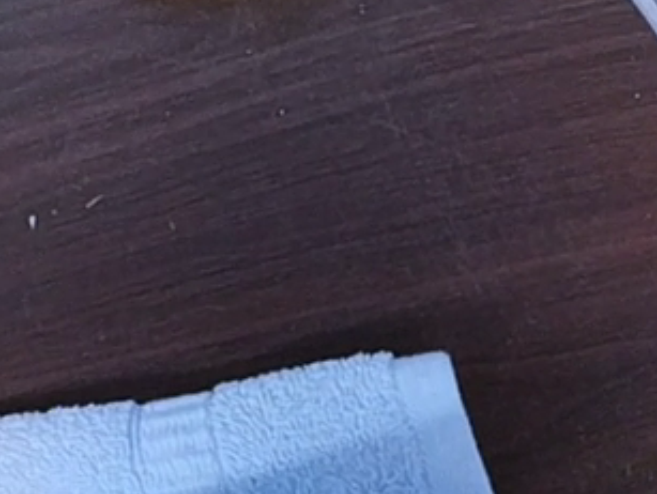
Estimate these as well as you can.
Point (638, 13) is at a depth of 27.5 cm.
The distance between the lens and point (266, 445) is 16.9 cm.
In this photo, of point (424, 26) and point (84, 332), the more distant one is point (424, 26).
